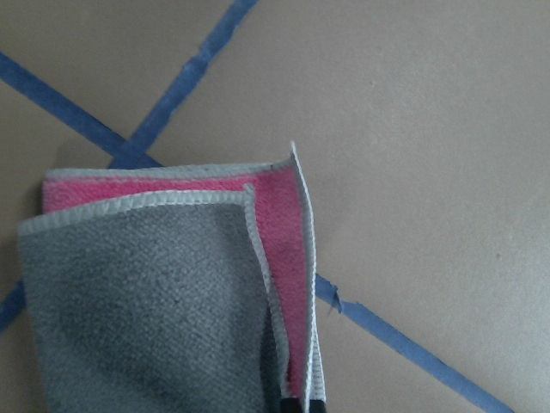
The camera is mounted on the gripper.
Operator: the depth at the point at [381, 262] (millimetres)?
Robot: 223
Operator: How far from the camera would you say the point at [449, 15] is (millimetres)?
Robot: 241
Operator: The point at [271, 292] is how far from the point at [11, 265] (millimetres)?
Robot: 116
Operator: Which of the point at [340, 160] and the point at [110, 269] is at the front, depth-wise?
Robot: point at [110, 269]
